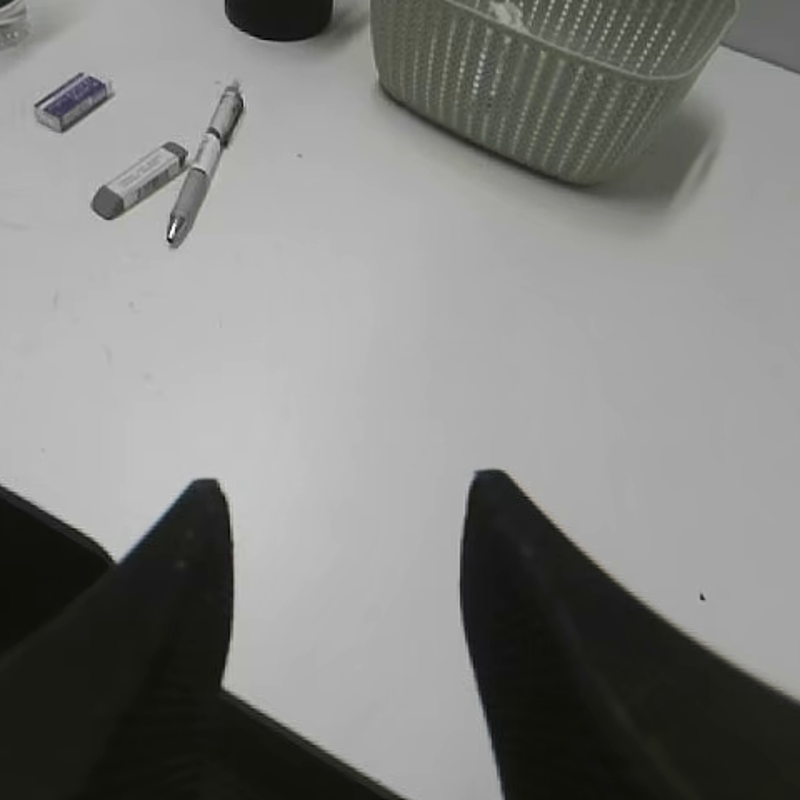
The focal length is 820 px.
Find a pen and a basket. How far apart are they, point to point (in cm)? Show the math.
Pen: pixel (205, 162), depth: about 47.9 cm
Basket: pixel (559, 84), depth: about 45.1 cm
Gap in the image plane: about 20.3 cm
Depth gap = 47.9 - 45.1 = 2.8 cm
Distance = sqrt(gap in the image plane^2 + depth gap^2) = sqrt(20.3^2 + 2.8^2) = 20.5 cm
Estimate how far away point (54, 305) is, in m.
0.414
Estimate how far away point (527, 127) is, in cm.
48.3
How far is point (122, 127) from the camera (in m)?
0.498
